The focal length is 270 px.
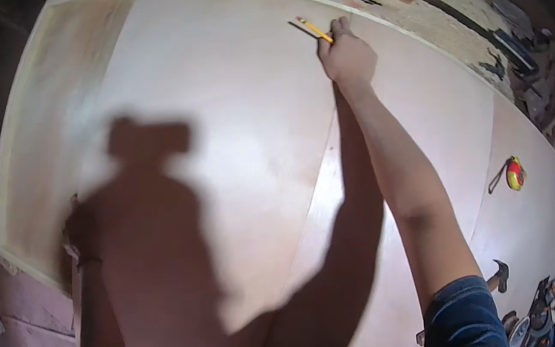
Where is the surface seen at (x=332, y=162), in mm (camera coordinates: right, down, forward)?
(98, -22, 468)

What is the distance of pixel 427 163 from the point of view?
0.317 metres

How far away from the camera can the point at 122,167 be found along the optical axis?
0.446 meters

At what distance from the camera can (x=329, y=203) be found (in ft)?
1.534

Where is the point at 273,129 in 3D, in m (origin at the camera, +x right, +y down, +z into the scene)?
(-0.006, -0.078, 0.465)

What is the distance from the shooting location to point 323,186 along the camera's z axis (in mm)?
466

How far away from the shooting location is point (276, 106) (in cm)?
46.6

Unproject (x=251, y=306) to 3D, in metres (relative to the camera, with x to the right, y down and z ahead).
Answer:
(-0.044, 0.250, 0.452)

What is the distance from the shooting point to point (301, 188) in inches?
18.33

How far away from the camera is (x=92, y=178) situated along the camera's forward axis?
1.423ft

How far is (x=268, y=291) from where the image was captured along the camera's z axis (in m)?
0.458

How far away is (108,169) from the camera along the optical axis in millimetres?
439
